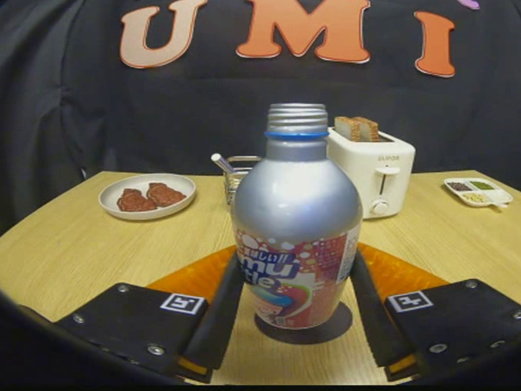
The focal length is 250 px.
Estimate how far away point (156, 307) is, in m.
0.06
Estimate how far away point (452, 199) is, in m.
0.46
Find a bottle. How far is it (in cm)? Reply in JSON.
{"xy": [298, 202], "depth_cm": 9.4}
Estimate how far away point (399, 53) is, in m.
0.58
